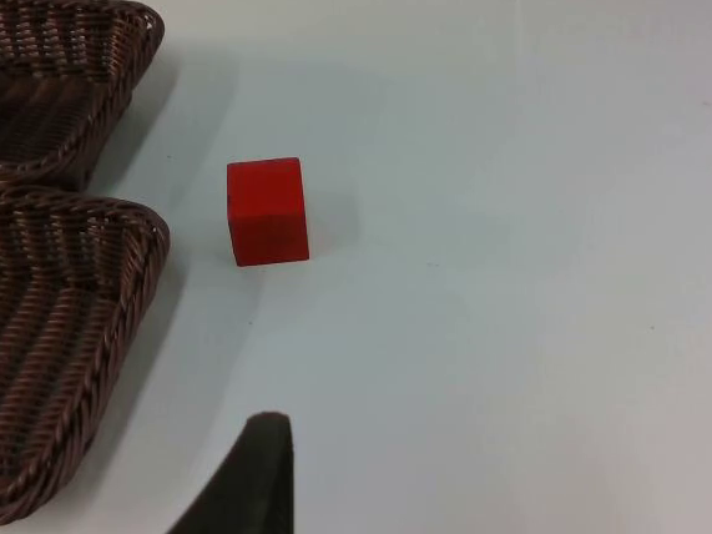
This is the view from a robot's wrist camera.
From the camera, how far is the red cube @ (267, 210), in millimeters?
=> 464 millimeters
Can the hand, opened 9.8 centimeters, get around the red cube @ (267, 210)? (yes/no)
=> Yes
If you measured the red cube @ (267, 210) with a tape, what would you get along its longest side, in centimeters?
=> 6.8 centimeters
